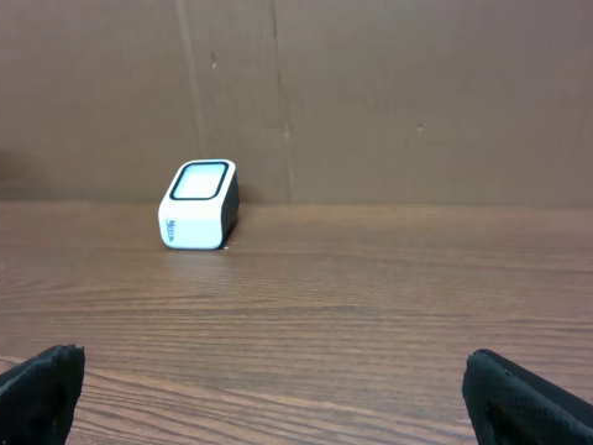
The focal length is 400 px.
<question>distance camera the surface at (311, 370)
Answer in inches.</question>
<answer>~13.1 in</answer>
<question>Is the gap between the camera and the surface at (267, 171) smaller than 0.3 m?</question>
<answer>Nope</answer>
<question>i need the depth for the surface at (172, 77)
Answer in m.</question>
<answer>~0.606 m</answer>
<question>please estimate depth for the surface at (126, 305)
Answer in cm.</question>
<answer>~43.1 cm</answer>
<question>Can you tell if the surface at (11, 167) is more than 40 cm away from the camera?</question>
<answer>Yep</answer>
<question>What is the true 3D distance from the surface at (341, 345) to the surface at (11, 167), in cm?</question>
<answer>~76.1 cm</answer>
